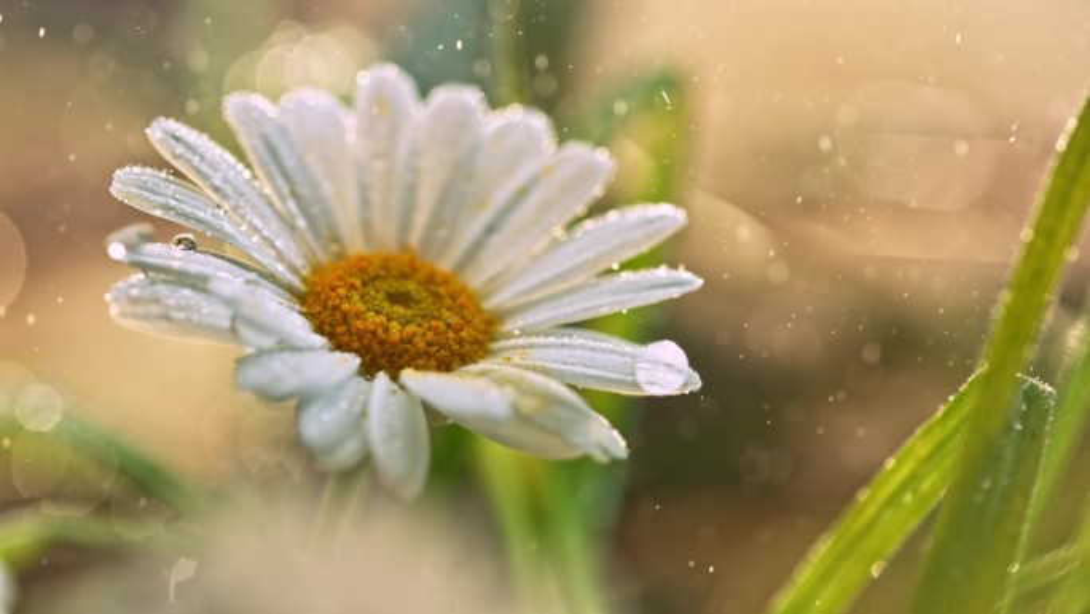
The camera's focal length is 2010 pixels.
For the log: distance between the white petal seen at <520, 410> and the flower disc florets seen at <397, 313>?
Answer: I'd say 26 millimetres.
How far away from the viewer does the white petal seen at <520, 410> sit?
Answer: 129 millimetres from the camera.
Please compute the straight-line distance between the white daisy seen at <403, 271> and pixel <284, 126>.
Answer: My estimate is 15 millimetres.
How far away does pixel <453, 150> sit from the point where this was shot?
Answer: Pixel <453, 150> sits about 168 millimetres away.
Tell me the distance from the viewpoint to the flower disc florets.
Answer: Estimated at 152 millimetres.
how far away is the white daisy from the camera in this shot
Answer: It's roughly 163 millimetres from the lens.
